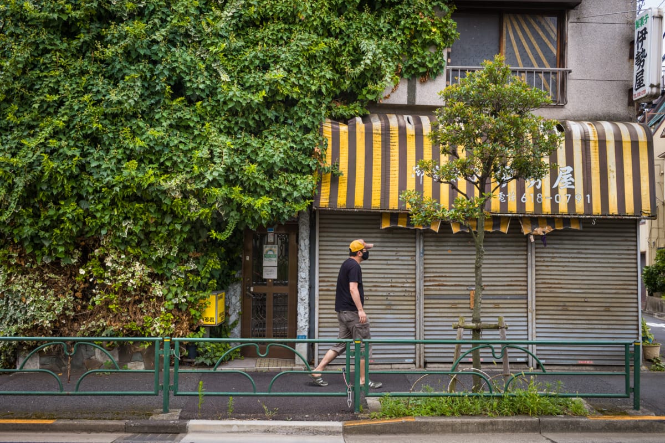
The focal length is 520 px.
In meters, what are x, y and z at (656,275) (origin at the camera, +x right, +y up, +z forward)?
(11.50, -1.92, 18.39)

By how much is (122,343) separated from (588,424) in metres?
7.04

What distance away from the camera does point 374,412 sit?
645cm

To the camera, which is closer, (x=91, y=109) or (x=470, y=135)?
(x=470, y=135)

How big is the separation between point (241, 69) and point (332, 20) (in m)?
1.86

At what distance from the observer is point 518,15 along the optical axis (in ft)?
33.5

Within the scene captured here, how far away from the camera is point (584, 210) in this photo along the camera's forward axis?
9039mm

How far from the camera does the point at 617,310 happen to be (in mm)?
9484

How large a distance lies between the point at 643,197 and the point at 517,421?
203 inches

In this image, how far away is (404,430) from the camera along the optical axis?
6137mm

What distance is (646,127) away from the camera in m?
9.31

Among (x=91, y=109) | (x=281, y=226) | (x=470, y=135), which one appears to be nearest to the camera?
(x=470, y=135)

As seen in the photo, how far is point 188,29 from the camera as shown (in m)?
8.59

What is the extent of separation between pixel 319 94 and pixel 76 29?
4157mm

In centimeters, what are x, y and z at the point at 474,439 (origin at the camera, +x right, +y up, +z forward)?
(163, -251, 595)

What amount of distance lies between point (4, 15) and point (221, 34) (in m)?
3.43

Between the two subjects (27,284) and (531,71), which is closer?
(27,284)

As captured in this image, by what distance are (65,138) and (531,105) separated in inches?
275

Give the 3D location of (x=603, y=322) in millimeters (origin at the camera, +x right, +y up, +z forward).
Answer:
(4963, -1850, 9477)

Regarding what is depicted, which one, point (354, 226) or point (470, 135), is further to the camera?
point (354, 226)

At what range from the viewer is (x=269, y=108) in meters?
8.97

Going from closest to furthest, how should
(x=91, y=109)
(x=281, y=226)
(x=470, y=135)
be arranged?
(x=470, y=135)
(x=91, y=109)
(x=281, y=226)

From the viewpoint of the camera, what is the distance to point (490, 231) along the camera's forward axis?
9.33 m
